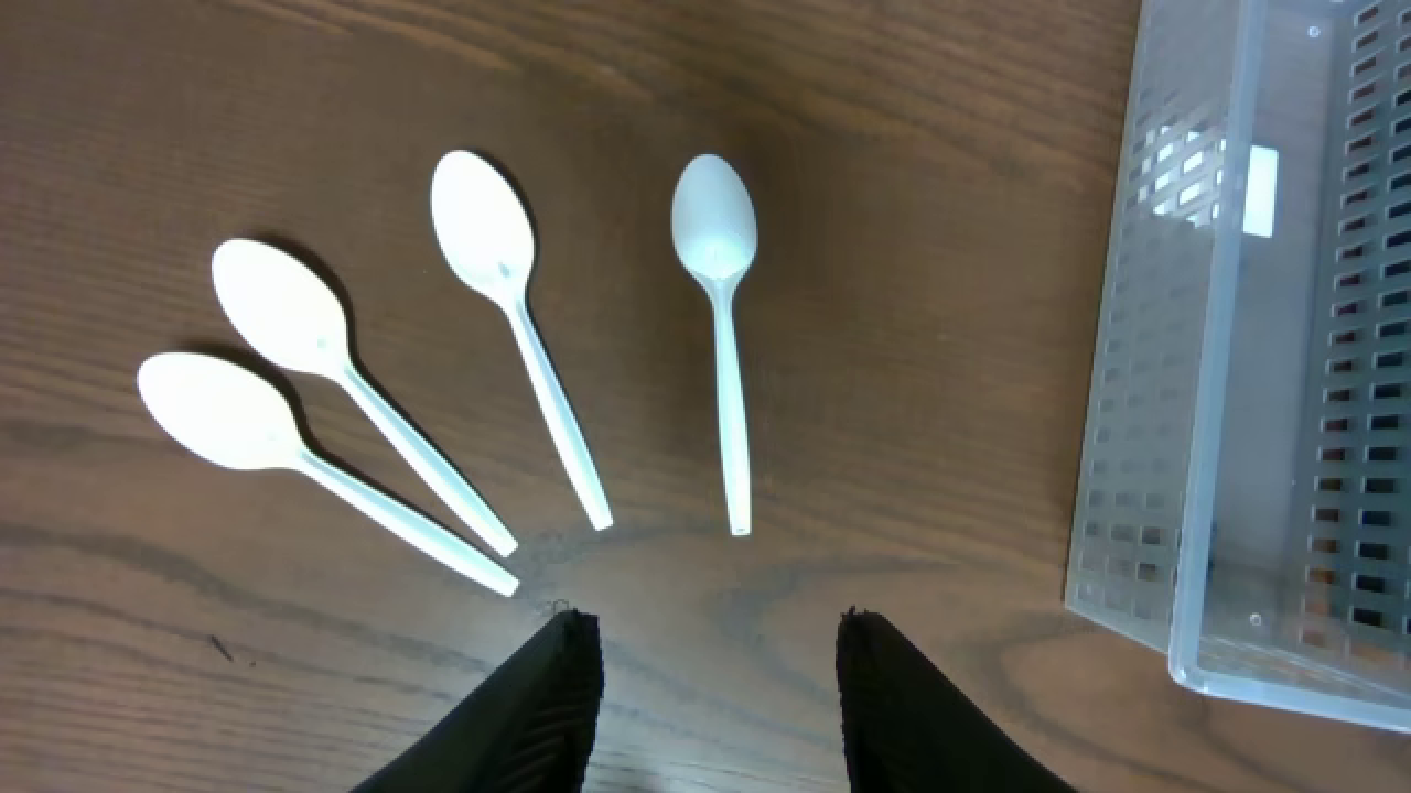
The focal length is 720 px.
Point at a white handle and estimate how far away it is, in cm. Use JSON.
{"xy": [428, 536], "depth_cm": 29.3}
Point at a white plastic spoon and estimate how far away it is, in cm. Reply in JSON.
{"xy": [281, 305], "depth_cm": 29.4}
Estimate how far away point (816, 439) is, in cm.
31.4
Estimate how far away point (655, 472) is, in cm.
30.6
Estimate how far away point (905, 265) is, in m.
0.326
